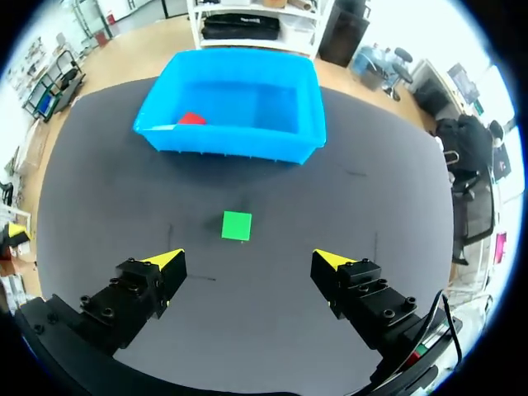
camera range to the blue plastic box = 26.0 cm
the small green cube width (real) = 3.0 cm
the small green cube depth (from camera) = 18.8 cm
